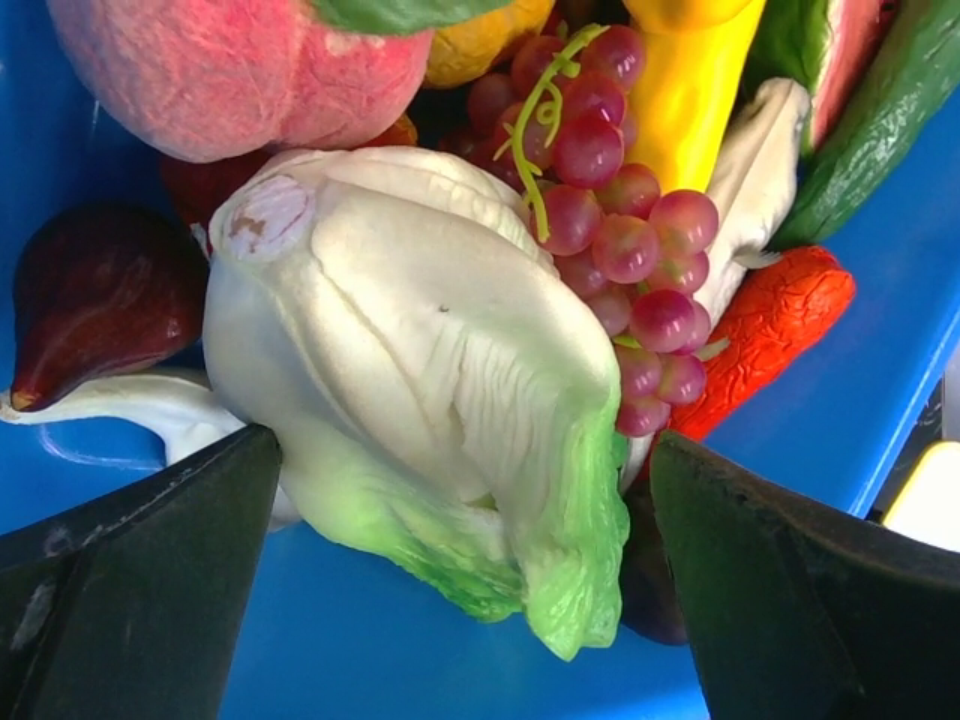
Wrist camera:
The sideways correction needed to align the end effector with the dark fig at (111, 269) is 8.9 centimeters left.
Relative to the end effector, the bin at (366, 636) falls on the left.
